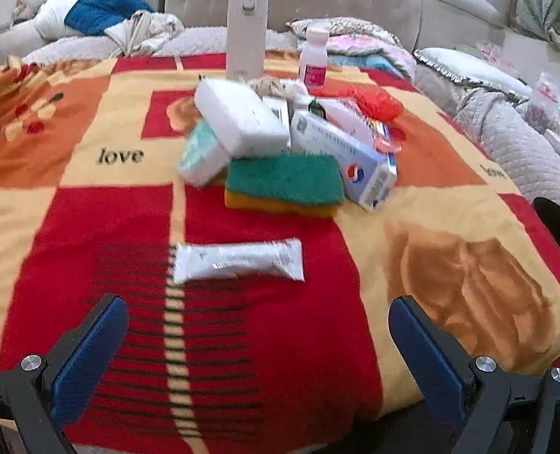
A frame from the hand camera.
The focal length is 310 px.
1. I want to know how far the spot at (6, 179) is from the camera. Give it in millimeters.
Approximately 243 mm
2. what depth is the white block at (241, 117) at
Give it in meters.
Approximately 0.24 m
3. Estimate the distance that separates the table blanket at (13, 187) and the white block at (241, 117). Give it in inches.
Approximately 10 in
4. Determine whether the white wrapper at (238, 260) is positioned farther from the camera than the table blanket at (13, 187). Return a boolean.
False
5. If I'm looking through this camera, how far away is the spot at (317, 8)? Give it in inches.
Approximately 53 in
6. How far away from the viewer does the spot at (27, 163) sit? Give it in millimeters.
Approximately 266 mm
